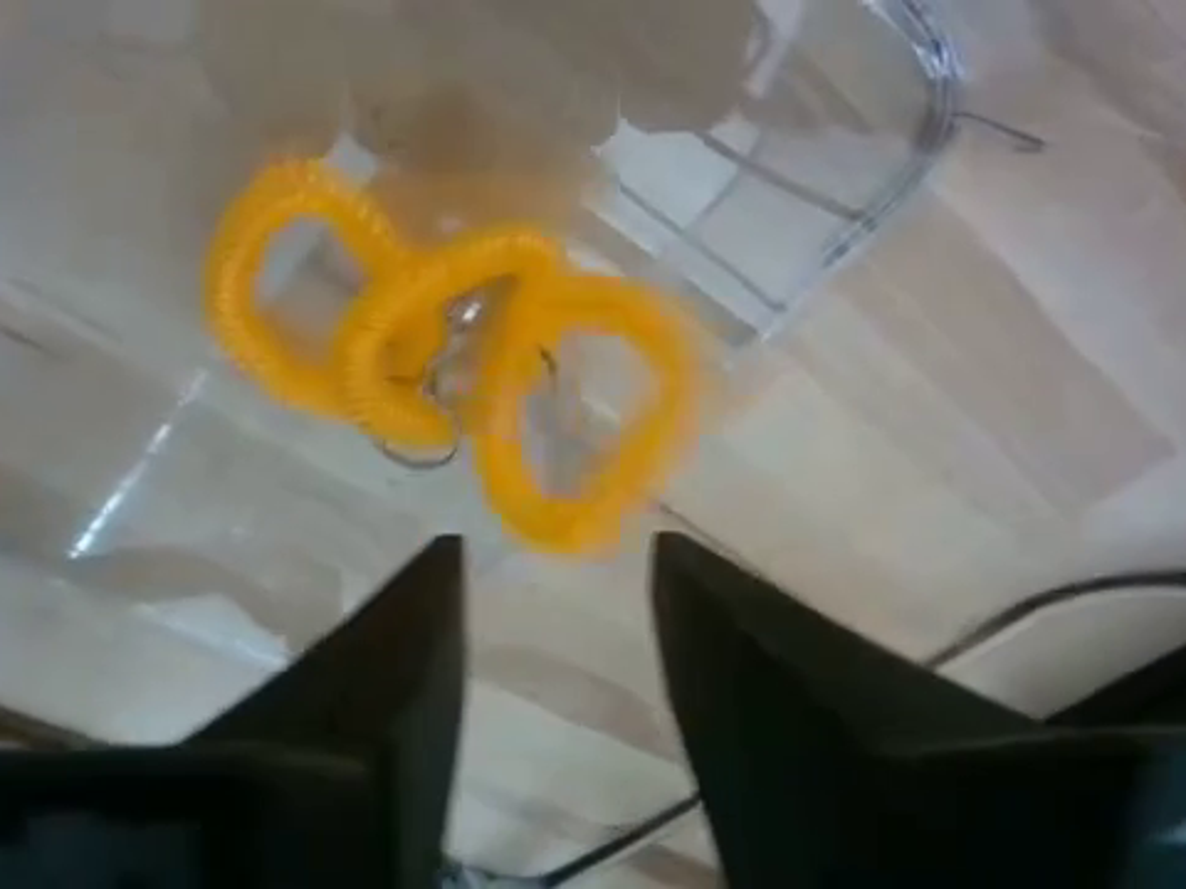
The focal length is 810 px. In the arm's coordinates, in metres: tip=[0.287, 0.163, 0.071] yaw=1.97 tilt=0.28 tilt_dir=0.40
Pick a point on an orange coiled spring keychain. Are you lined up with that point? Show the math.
Orange coiled spring keychain: pixel (384, 324)
Where the gripper would land: (547, 300)
Offset right in the image ≈ -0.030 m
Offset up in the image ≈ 0.015 m (measured in the arm's xy plane; from this camera angle, the point appears below the landing spot)
Image right, in the arm's axes = (cos(yaw), sin(yaw)) = (cos(1.97), sin(1.97)) = (-0.389, 0.921)
Image up, in the arm's axes = (-sin(yaw), cos(yaw)) = (-0.921, -0.389)
Move = offset right · image right + offset up · image up = -0.030 · (-0.389, 0.921) + 0.015 · (-0.921, -0.389) = (-0.002, -0.033) m
Goal = tip + move = (0.287, 0.163) + (-0.002, -0.033) = (0.285, 0.130) m
Length of the move = √((-0.002)² + (-0.033)²) = 0.033 m
Lined up (within 0.02 m)? 0.033 ≥ 0.02, so no
